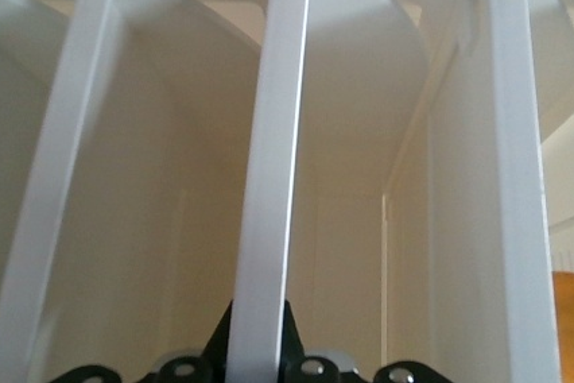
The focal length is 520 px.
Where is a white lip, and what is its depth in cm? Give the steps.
Location: (275, 139)
Opposite edges: (244, 194), (292, 199)
Apparent span = √((292 − 244)² + (199 − 194)²) = 48 px
Real span ≈ 1.3 cm
Depth = focal length × real span ÷ apparent span = 520 × 1.3 ÷ 48 = 14.1 cm
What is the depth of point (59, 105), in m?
0.159
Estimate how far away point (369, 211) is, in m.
0.447
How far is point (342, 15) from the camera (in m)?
0.194
